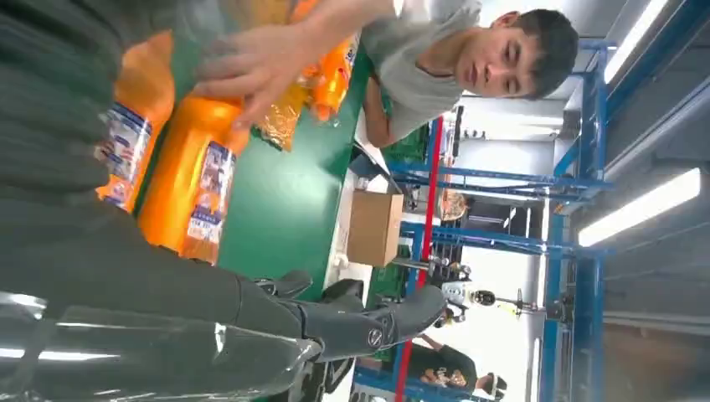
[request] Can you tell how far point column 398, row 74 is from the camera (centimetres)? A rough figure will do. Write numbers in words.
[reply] ninety-three centimetres
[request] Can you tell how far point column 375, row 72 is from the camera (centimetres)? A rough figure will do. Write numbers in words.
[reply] one hundred two centimetres
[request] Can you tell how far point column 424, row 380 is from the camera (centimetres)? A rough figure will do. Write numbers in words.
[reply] two hundred seventy-four centimetres
